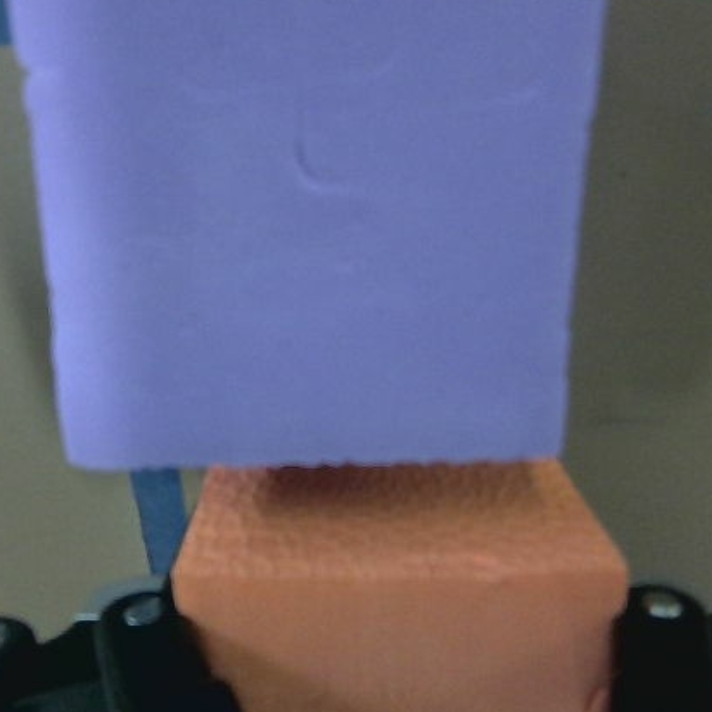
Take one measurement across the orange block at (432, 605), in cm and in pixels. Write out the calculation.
Physical size: about 5.5 cm
Edges: (178, 605), (623, 605)
Size in the image = 623 - 178 = 445 px
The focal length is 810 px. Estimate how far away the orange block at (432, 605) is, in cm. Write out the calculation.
Depth = focal length * physical size / size in the image = 810 * 5.5 / 445 = 10.0 cm
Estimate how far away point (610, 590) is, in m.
0.10
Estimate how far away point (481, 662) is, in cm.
10.1
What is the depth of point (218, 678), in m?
0.09
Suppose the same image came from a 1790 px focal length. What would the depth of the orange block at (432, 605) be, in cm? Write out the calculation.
Depth = focal length * physical size / size in the image = 1790 * 5.5 / 445 = 22.1 cm
